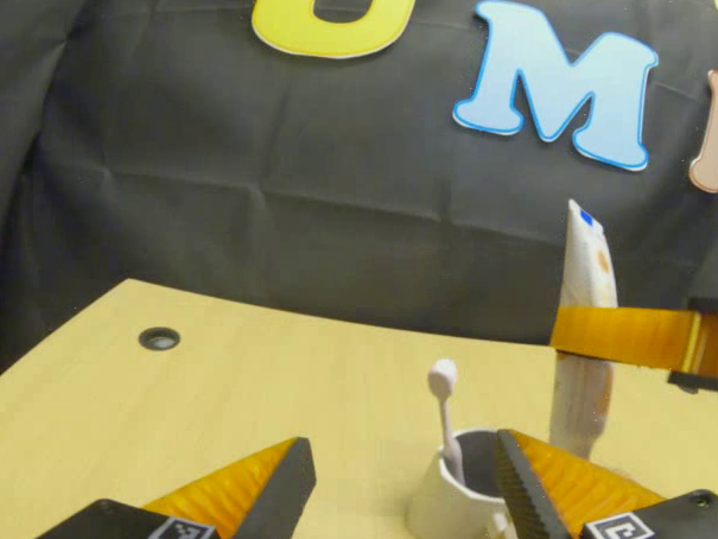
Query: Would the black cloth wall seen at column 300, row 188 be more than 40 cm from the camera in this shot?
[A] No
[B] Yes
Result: B
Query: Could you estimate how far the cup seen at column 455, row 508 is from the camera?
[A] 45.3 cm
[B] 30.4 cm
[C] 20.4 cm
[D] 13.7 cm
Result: C
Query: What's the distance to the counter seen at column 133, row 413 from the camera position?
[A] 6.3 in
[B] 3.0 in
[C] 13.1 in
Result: C
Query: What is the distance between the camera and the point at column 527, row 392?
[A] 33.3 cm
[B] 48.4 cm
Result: B
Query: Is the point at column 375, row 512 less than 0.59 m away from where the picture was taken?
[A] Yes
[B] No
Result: A
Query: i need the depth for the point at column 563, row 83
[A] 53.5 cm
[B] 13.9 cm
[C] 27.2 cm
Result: A
